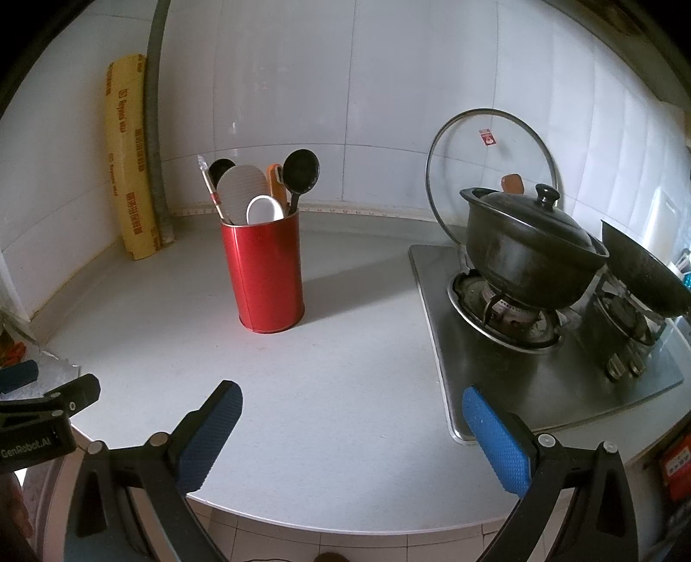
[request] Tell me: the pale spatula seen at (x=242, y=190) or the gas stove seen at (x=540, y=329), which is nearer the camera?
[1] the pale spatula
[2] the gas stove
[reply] 1
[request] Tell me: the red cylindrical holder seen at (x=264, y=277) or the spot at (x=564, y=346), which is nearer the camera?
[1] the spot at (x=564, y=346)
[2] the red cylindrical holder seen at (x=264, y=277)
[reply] 2
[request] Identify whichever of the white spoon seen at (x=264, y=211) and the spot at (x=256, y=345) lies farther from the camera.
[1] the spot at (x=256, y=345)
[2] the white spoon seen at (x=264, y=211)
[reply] 1
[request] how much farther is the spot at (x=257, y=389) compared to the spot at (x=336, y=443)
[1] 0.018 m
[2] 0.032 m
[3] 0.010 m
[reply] 2
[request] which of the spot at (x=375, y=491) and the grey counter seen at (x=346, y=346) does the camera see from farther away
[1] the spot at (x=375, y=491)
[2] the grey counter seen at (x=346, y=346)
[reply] 2
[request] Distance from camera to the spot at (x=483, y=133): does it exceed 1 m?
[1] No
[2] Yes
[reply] 1
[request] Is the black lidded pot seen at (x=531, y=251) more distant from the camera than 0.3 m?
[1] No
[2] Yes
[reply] 1
